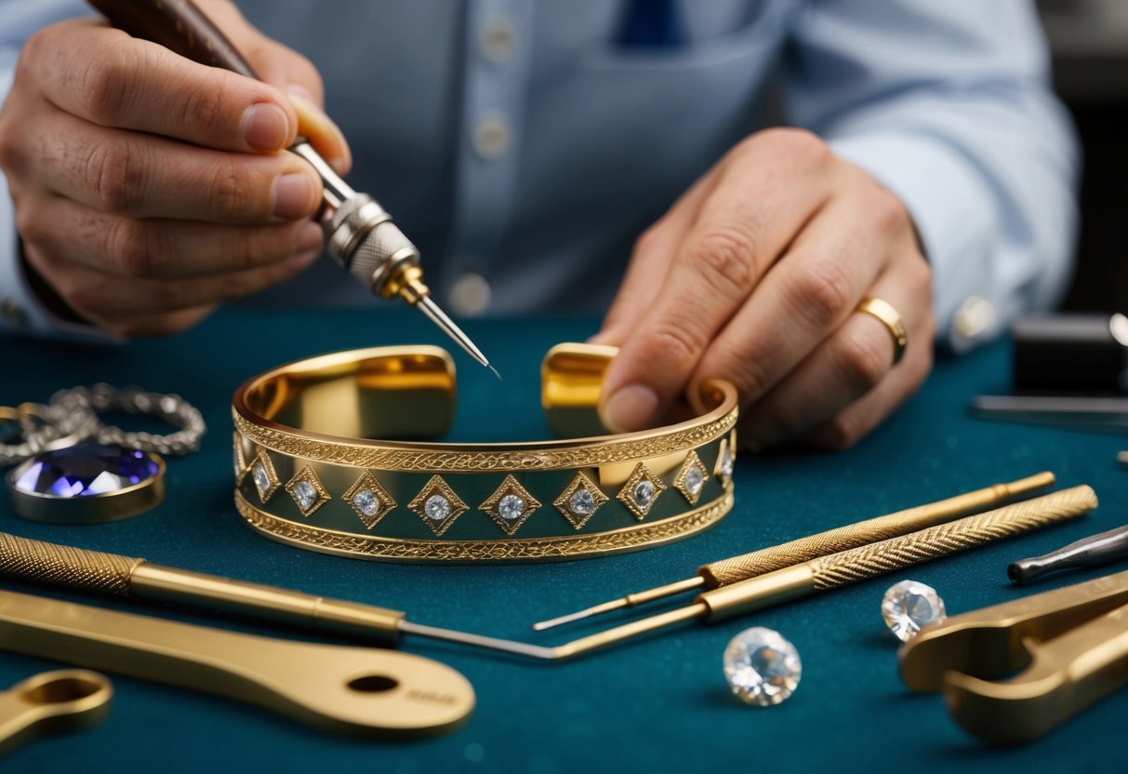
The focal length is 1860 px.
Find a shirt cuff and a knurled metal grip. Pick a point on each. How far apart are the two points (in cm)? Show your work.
Shirt cuff: pixel (942, 227), depth ≈ 36.5 cm
Knurled metal grip: pixel (948, 539), depth ≈ 26.2 cm
Gap in the image plane ≈ 5.6 cm
Depth gap = 36.5 - 26.2 = 10.3 cm
Total distance = sqrt(gap in the image plane^2 + depth gap^2) = sqrt(5.6^2 + 10.3^2) = 11.7 cm
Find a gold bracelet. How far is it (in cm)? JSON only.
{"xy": [466, 483], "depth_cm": 26.0}
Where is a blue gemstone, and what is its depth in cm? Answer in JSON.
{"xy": [84, 471], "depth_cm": 28.1}
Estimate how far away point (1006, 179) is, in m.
0.414
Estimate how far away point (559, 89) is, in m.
0.444
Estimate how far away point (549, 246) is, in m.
0.467
